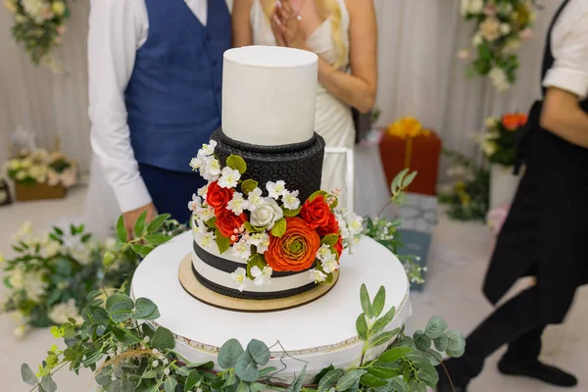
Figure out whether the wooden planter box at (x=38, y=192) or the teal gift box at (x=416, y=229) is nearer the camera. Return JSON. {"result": "teal gift box"}
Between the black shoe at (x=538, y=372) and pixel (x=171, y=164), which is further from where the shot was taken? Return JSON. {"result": "black shoe at (x=538, y=372)"}
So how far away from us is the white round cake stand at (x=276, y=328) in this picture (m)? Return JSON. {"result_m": 1.762}
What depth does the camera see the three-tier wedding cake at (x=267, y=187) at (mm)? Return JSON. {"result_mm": 1751}
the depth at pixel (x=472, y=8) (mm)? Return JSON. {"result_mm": 3967}
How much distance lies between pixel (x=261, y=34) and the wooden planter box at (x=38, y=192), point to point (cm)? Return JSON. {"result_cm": 224.3}
